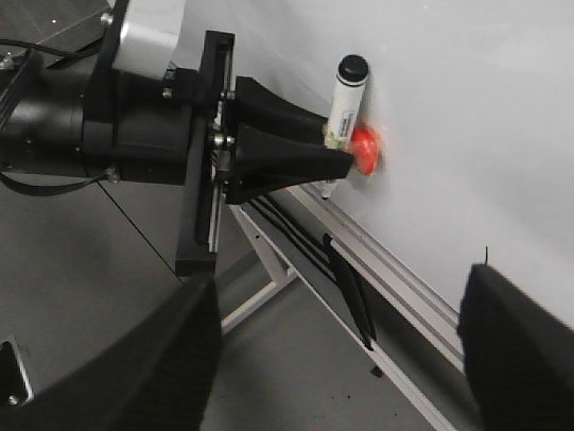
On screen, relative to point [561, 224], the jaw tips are lower.
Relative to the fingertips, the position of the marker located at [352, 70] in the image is higher.
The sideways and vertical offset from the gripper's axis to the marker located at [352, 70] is 0.006 meters right and 0.024 meters up.
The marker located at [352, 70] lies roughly 0.162 meters from the fingertips.
